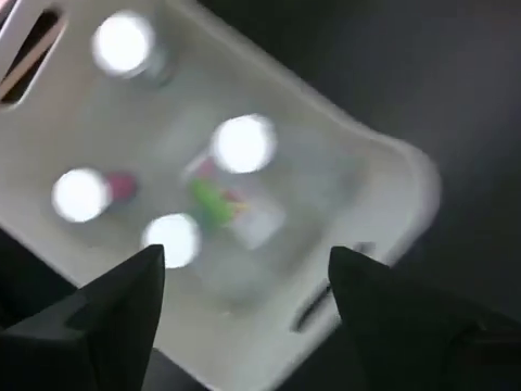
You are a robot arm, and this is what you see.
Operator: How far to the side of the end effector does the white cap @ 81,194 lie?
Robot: 3.2 in to the left
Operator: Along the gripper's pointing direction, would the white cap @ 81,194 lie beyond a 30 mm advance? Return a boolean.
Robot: true
